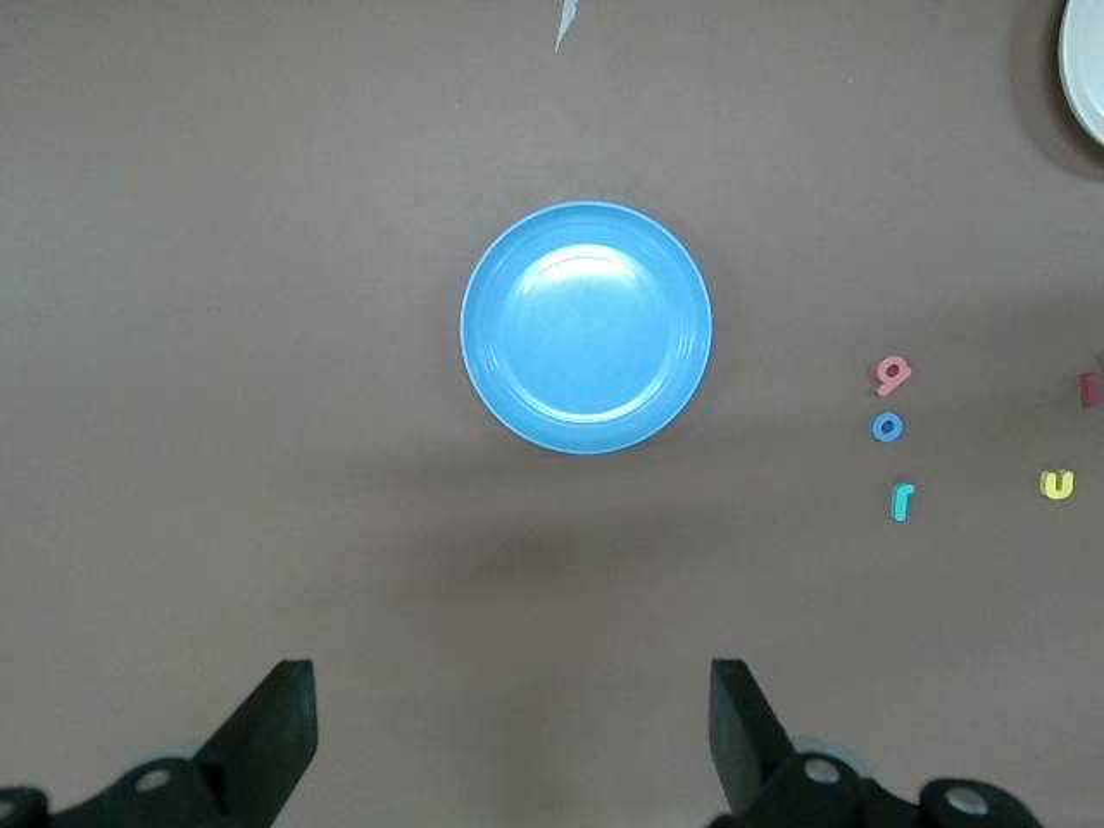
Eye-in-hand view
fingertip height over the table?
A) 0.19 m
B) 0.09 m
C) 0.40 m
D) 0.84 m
C) 0.40 m
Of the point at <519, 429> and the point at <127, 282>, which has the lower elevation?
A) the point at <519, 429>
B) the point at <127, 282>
B) the point at <127, 282>
